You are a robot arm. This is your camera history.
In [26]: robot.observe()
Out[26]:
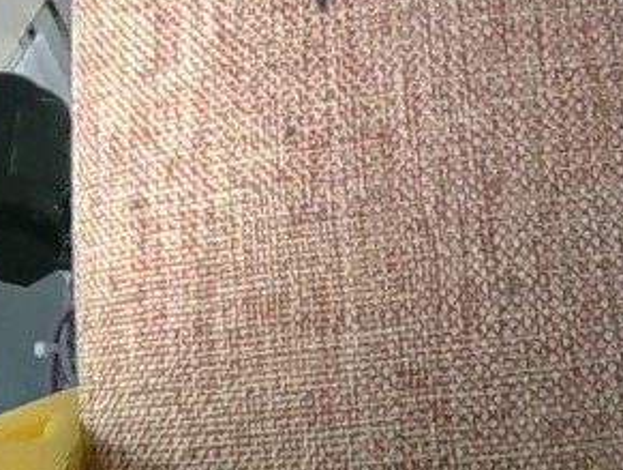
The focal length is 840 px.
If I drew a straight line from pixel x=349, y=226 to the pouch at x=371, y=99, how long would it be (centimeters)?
1.1

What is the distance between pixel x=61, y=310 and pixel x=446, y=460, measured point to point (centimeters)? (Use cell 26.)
51.9

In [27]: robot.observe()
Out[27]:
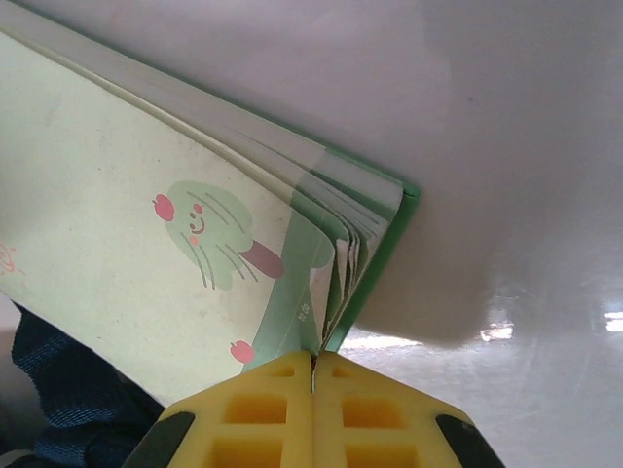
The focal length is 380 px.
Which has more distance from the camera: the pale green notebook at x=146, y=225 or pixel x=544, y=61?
pale green notebook at x=146, y=225

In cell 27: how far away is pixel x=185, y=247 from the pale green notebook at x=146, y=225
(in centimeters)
1.2

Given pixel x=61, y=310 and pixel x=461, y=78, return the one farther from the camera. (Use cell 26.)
pixel x=61, y=310

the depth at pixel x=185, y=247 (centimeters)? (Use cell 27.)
9.1

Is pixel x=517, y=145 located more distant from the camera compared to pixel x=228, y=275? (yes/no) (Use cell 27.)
no

